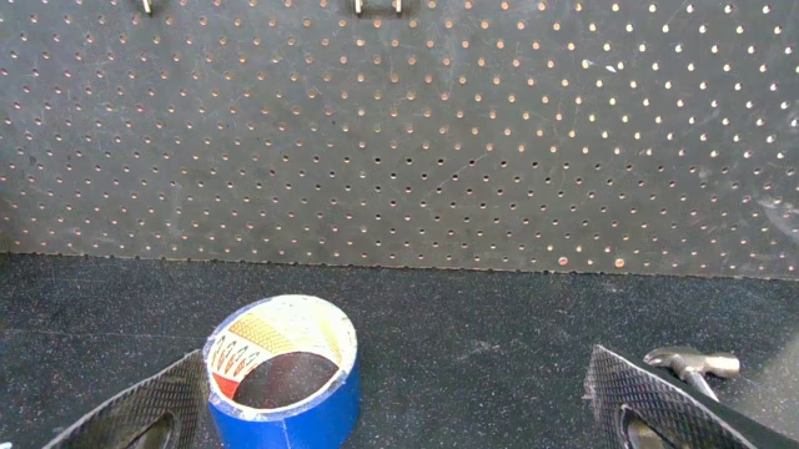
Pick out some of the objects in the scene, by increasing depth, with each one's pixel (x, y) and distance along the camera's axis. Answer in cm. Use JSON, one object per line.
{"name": "blue tape roll", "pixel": [325, 420], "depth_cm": 21.6}
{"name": "metal hammer", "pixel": [689, 364], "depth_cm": 26.9}

